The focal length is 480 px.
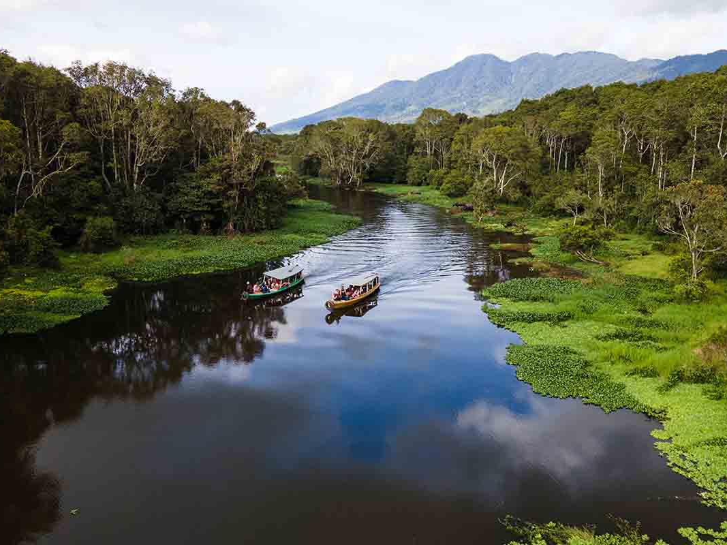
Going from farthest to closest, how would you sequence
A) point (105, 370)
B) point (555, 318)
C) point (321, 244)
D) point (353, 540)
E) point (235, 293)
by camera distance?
point (321, 244), point (235, 293), point (555, 318), point (105, 370), point (353, 540)

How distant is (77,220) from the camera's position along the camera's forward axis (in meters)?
52.9

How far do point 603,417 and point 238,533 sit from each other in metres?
17.9

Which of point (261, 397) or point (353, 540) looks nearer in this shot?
point (353, 540)

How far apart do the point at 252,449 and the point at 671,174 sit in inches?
2395

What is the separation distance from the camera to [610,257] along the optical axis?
5238 centimetres

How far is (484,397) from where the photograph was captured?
1030 inches

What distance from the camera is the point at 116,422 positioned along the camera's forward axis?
79.7ft

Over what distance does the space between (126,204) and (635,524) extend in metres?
58.4

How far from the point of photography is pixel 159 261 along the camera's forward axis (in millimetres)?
51956

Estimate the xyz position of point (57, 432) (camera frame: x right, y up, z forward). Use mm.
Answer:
(-14545, -7645, 23372)

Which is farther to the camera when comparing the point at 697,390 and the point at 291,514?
the point at 697,390

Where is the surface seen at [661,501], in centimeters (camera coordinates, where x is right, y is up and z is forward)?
(1137, -873, 1792)

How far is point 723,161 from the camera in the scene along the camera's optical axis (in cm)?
5406

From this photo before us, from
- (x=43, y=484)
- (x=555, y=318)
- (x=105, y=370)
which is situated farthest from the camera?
(x=555, y=318)

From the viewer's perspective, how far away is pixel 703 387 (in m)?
24.8

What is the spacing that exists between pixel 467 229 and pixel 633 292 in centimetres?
3866

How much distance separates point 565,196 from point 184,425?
67876 mm

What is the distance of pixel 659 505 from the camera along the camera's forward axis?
17.7 m

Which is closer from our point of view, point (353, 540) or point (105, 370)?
point (353, 540)

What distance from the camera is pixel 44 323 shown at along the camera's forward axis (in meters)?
36.1

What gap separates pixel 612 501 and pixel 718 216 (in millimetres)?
29361

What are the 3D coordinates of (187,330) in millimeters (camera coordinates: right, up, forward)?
(-13294, -4353, 36711)
